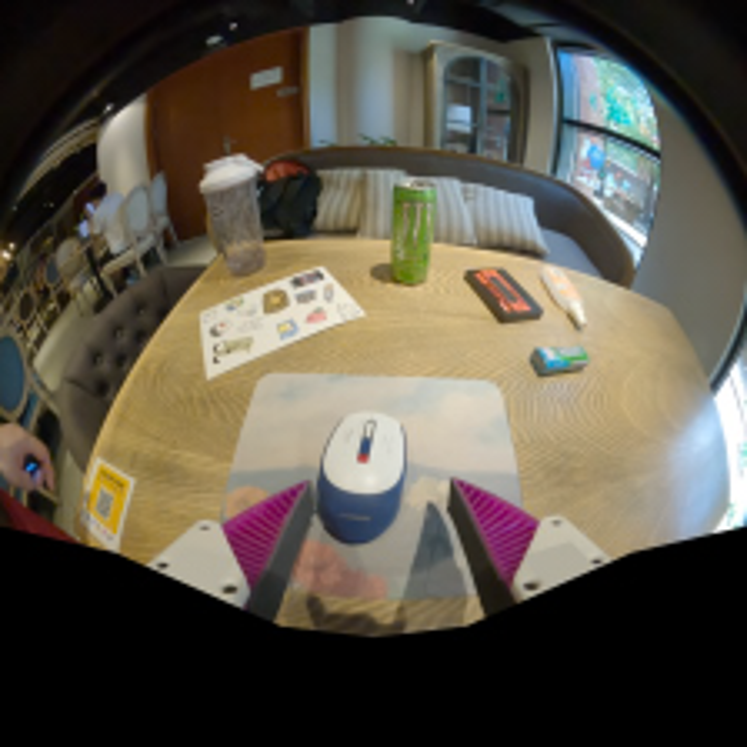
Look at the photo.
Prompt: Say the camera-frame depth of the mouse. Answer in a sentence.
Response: Seen from the camera, the mouse lies at a depth of 0.203 m.

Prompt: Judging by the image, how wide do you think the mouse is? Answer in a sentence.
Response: The real-world width of the mouse is close to 0.059 m.

